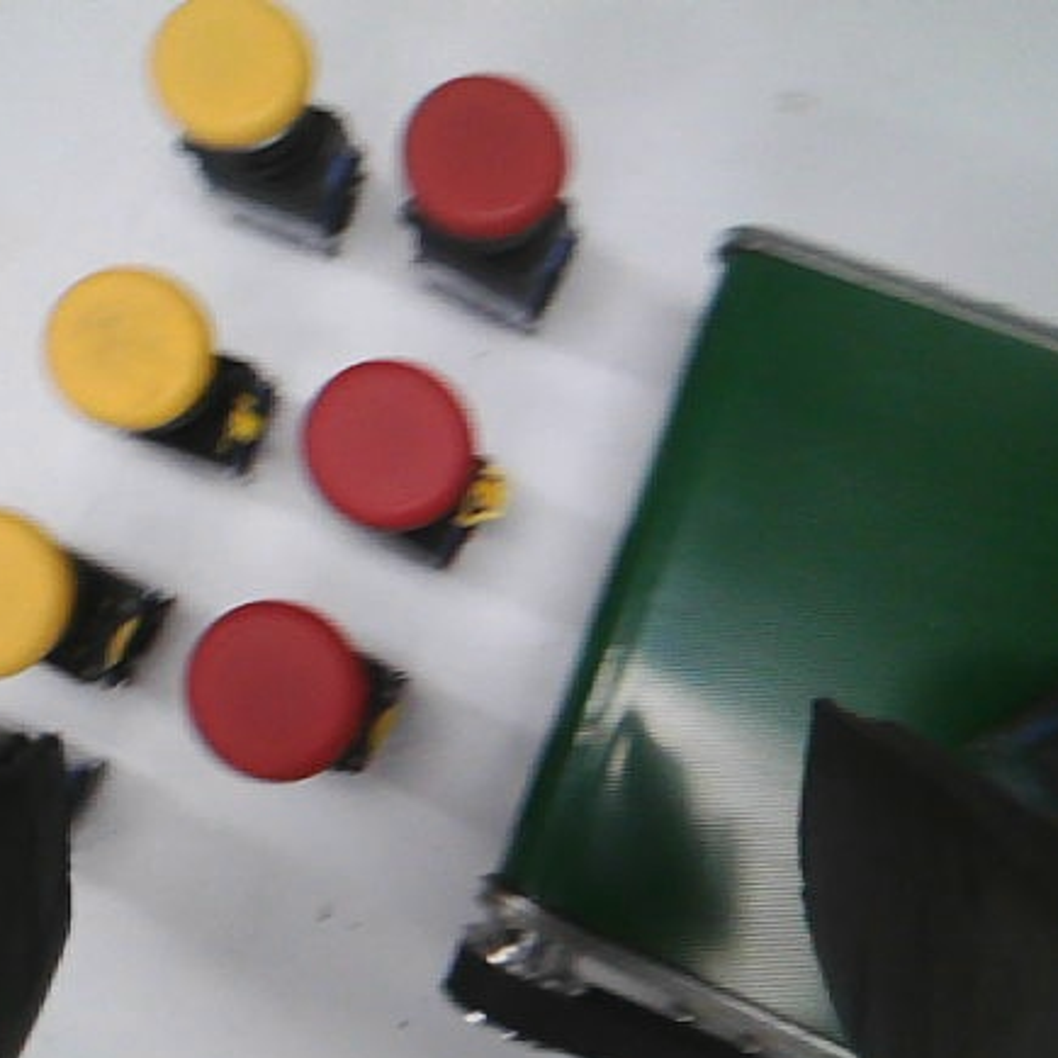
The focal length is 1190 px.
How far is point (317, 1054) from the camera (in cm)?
30.8
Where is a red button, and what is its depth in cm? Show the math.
Position in the image: (485, 139)
Edges: (485, 76), (485, 239)
Apparent size = 239 - 76 = 163 px
Physical size: about 3.6 cm
Depth = focal length * physical size / apparent size = 1190 * 3.6 / 163 = 26.3 cm
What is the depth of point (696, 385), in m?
0.26
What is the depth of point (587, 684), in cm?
25.1
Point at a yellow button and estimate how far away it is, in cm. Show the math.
Position in the image: (229, 59)
Edges: (154, 75), (310, 75)
Apparent size = 310 - 154 = 156 px
Physical size: about 3.5 cm
Depth = focal length * physical size / apparent size = 1190 * 3.5 / 156 = 26.7 cm
